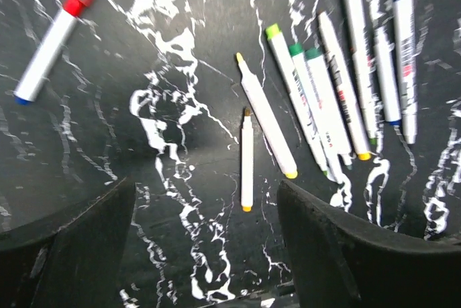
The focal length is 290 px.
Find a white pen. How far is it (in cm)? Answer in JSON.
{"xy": [249, 81], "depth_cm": 22.1}
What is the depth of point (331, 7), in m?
0.221
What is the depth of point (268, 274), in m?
0.284
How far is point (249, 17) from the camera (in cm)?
21.4
